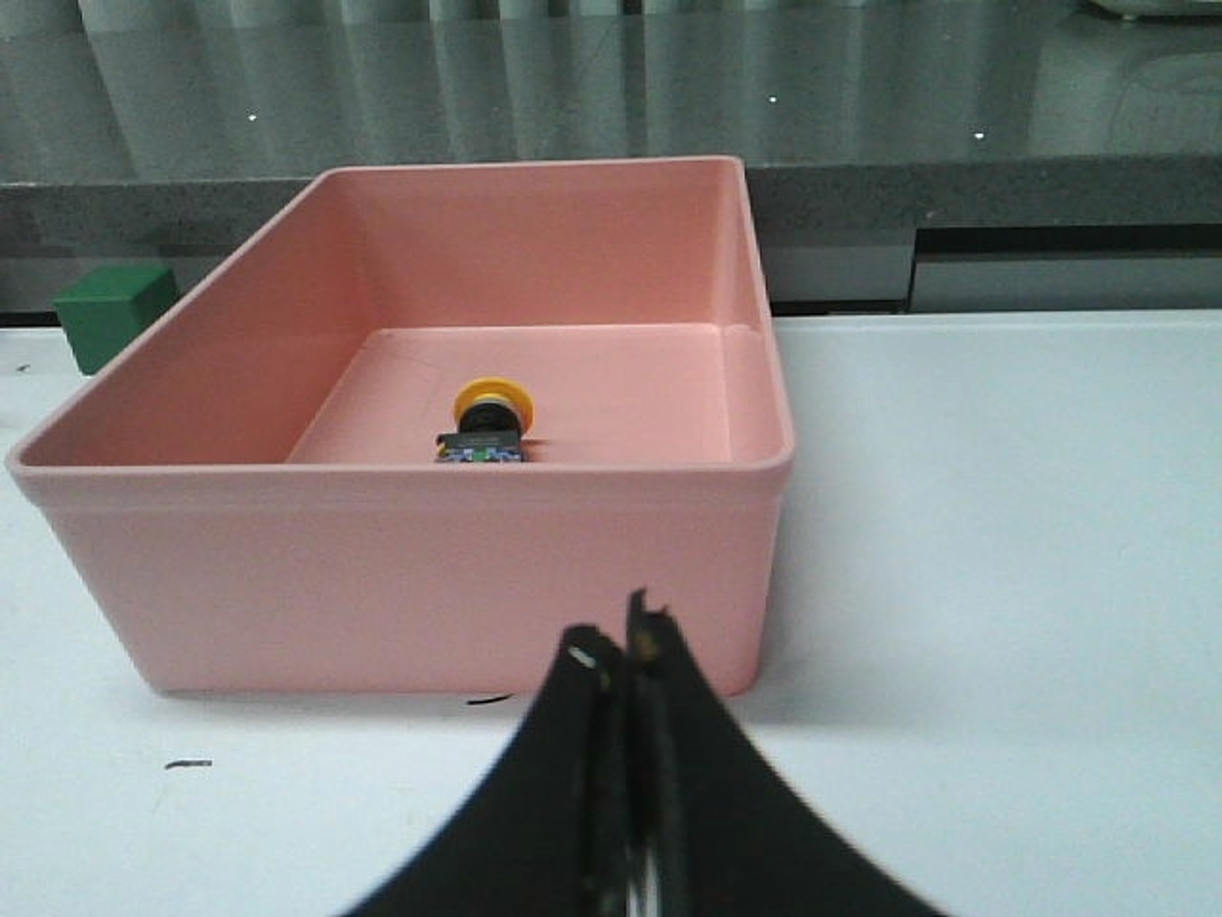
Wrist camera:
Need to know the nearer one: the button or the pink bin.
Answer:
Of the button and the pink bin, the one in front from the camera's view is the pink bin.
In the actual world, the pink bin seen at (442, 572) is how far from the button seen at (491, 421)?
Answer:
The distance from the pink bin to the button is 14.2 cm.
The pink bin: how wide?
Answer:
The pink bin has a width of 23.8 cm.
